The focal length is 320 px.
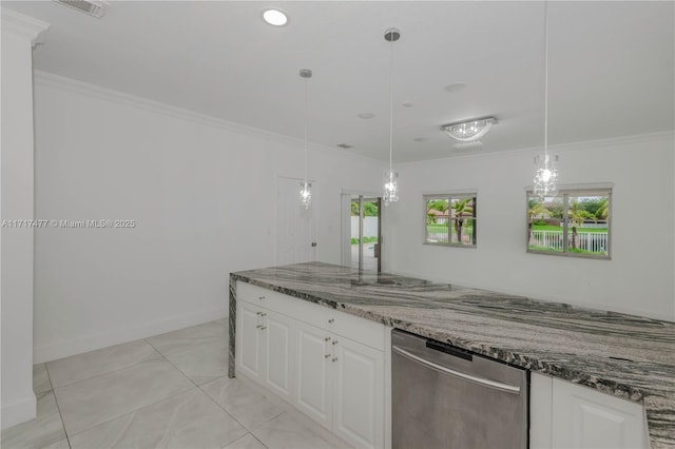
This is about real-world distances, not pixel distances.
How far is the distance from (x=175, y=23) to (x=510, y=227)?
589cm

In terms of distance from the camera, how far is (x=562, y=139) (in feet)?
16.5

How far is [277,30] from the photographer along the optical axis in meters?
2.20

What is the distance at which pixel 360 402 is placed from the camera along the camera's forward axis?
5.80 feet

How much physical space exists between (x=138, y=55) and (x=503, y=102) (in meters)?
3.57

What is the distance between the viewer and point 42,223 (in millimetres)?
2951

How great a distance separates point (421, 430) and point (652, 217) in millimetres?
5368

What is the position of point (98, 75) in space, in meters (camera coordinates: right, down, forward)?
(-2.21, -1.38, 2.94)

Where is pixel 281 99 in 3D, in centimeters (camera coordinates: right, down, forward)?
(-62, -137, 347)

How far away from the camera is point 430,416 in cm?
147

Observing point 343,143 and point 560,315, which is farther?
point 343,143

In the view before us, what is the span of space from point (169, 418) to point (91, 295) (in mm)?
1813

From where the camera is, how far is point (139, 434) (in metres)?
2.03

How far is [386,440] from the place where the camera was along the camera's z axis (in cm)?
166

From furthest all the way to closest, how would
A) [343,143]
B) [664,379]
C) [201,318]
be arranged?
[343,143], [201,318], [664,379]

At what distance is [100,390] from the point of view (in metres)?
2.51

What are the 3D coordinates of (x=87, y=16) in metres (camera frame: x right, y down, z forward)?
(-1.67, -1.39, 2.11)

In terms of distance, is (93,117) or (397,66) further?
(93,117)

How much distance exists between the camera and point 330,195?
591 centimetres

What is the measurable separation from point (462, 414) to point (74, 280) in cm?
361

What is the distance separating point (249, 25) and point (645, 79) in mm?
3492

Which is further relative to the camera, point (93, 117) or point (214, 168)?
point (214, 168)

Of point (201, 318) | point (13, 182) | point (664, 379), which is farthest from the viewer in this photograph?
point (201, 318)
